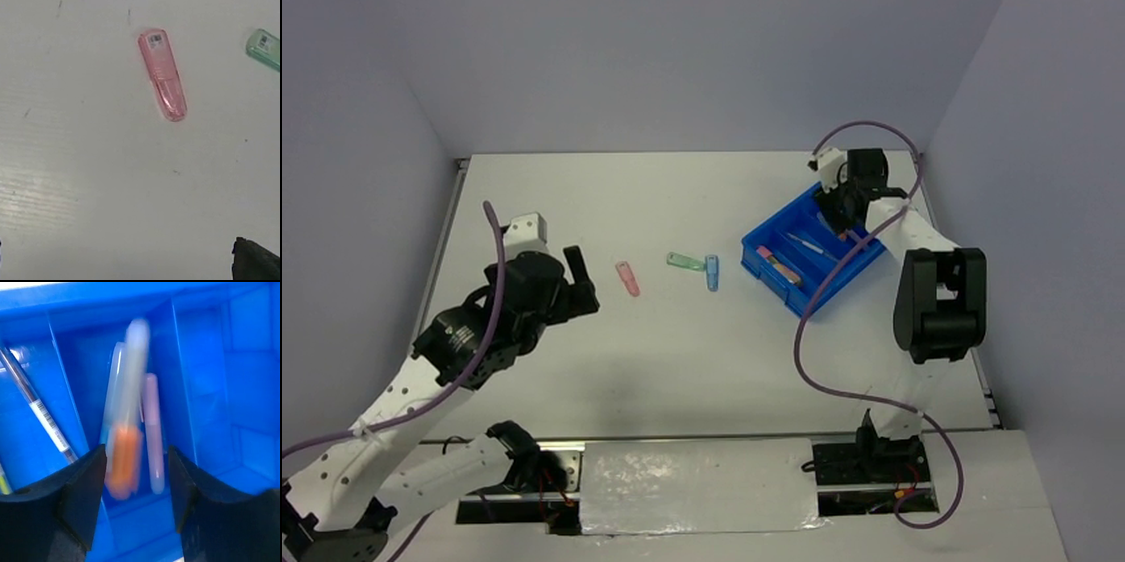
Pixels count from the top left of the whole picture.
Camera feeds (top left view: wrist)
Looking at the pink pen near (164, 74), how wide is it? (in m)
The span of the pink pen near (164, 74) from edge to edge is 0.026 m.

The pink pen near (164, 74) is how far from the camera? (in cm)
Looking through the camera, the pink pen near (164, 74) is about 39.1 cm away.

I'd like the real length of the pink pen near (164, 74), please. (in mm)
From one end to the other, the pink pen near (164, 74) is roughly 85 mm.

